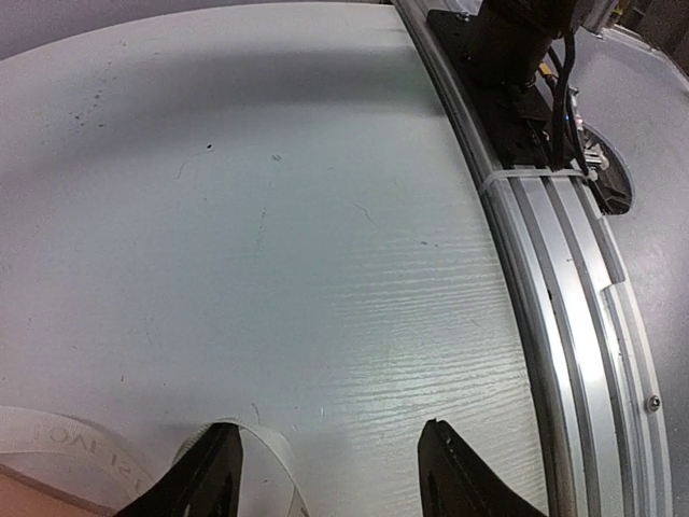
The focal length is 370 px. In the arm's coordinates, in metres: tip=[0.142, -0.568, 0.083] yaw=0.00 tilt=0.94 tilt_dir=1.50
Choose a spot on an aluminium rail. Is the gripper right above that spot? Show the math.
Aluminium rail: pixel (571, 323)
Going straight down, the gripper lands at: (322, 435)
Gap right in the image ≈ 0.145 m
Gap up in the image ≈ 0.049 m
Image right, in the arm's axes = (cos(yaw), sin(yaw)) = (cos(0.00), sin(0.00)) = (1.000, 0.000)
Image up, in the arm's axes = (-sin(yaw), cos(yaw)) = (0.000, 1.000)
Move = gap right · image right + gap up · image up = 0.145 · (1.000, 0.000) + 0.049 · (0.000, 1.000) = (0.145, 0.049) m
Goal = tip + move = (0.142, -0.568) + (0.145, 0.049) = (0.287, -0.519) m
Length of the move = √(0.145² + 0.049²) = 0.153 m
Lined up (within 0.02 m)? 0.153 ≥ 0.02, so no
